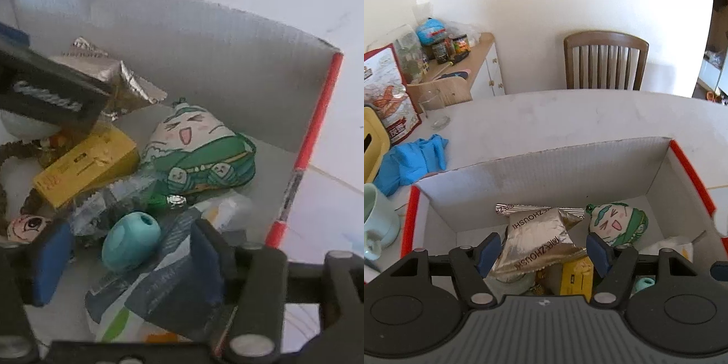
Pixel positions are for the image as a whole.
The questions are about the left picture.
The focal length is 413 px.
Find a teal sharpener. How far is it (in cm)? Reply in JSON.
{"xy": [130, 242], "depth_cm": 22.3}
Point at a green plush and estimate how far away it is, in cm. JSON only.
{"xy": [199, 156], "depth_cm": 26.6}
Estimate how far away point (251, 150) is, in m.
0.274
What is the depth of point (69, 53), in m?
0.360
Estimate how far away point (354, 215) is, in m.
0.269
